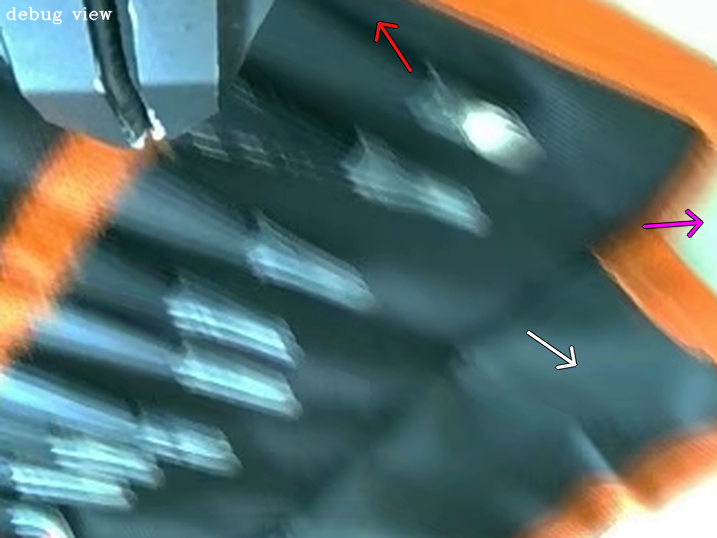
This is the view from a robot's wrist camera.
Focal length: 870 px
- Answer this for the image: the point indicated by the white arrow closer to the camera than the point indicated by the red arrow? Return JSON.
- {"result": false}
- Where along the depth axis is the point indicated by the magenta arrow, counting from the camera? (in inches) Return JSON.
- {"result_in": 6.8}
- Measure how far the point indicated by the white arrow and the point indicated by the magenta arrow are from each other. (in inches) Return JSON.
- {"result_in": 1.4}
